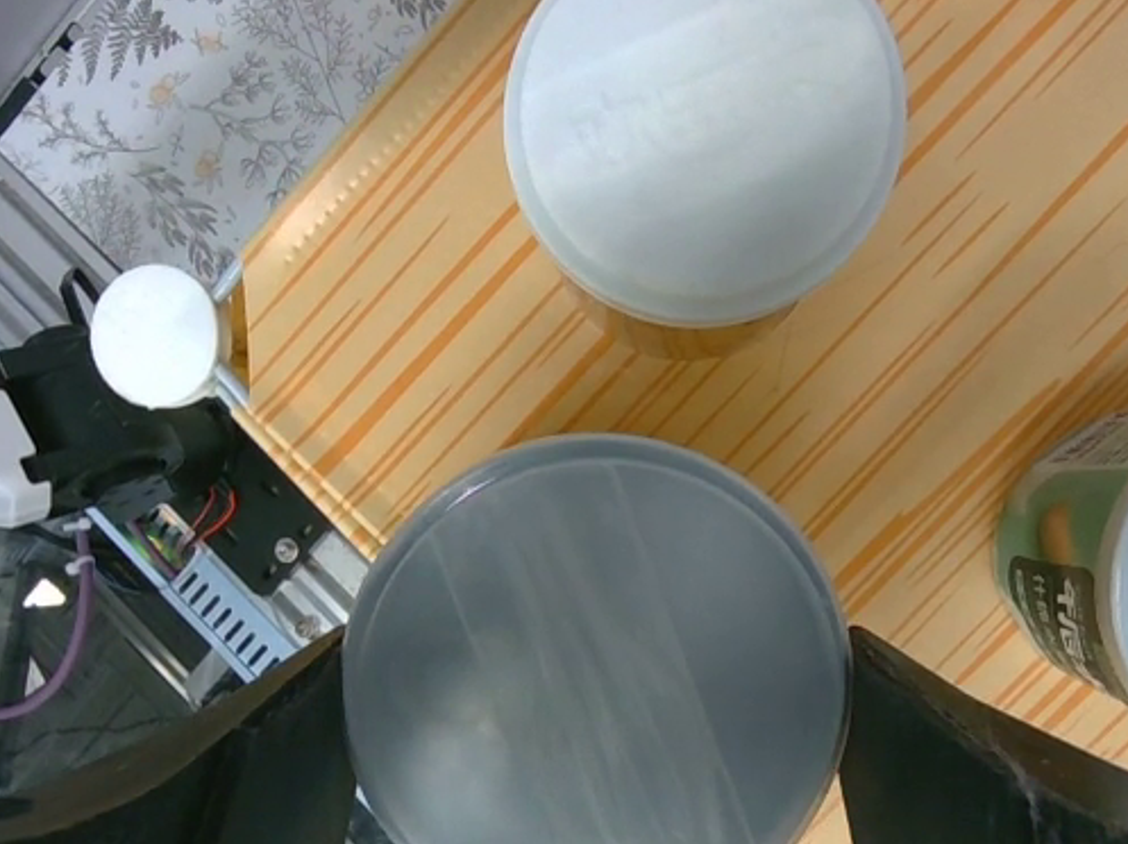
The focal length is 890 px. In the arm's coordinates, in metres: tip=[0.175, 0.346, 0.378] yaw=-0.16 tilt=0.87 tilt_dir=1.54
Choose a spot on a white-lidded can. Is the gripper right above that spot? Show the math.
White-lidded can: pixel (709, 107)
Where the gripper would land: (598, 624)
Error right in the image: about 0.018 m
Error up in the image: about 0.081 m
Image right, in the arm's axes = (cos(yaw), sin(yaw)) = (cos(-0.16), sin(-0.16)) = (0.987, -0.159)
Image up, in the arm's axes = (-sin(yaw), cos(yaw)) = (0.159, 0.987)
Move = error right * image right + error up * image up = 0.018 * (0.987, -0.159) + 0.081 * (0.159, 0.987) = (0.031, 0.077) m
Goal = tip + move = (0.175, 0.346) + (0.031, 0.077) = (0.206, 0.423) m
Length of the move = sqrt(0.031^2 + 0.077^2) = 0.083 m
Lined up (within 0.02 m)? 0.083 >= 0.02, so no
